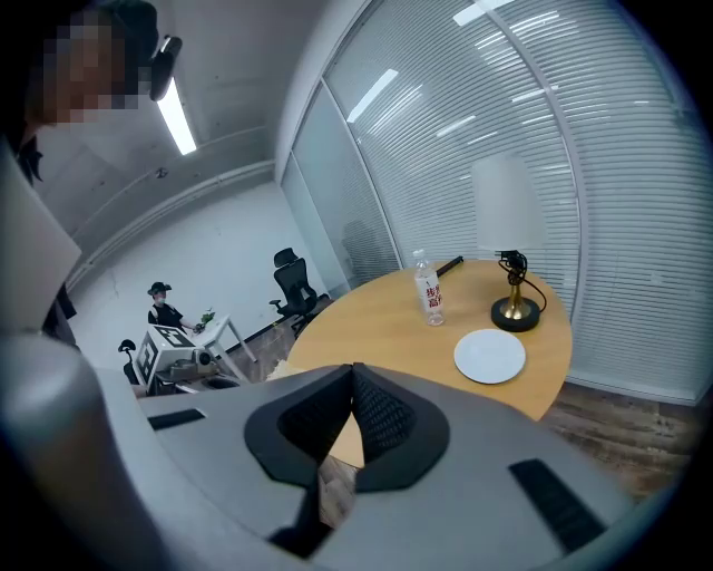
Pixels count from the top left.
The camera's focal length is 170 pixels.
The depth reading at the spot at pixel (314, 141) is 1.4 metres.
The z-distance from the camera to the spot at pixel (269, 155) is 2.3 metres.
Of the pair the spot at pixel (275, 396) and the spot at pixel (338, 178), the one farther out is the spot at pixel (338, 178).
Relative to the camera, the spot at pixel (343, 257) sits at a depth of 2.1 metres.
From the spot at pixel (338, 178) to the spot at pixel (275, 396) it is 1.7 metres.
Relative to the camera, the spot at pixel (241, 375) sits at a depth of 1.4 metres.
